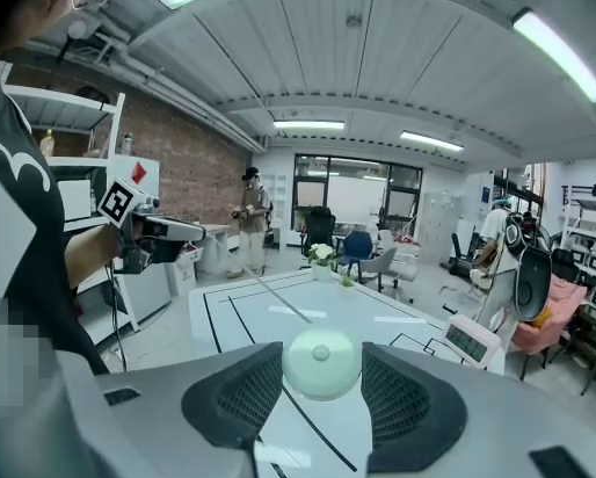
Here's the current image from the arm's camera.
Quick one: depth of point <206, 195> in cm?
315 cm

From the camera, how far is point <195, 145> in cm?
266 cm

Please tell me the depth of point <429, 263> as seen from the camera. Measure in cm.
368 cm

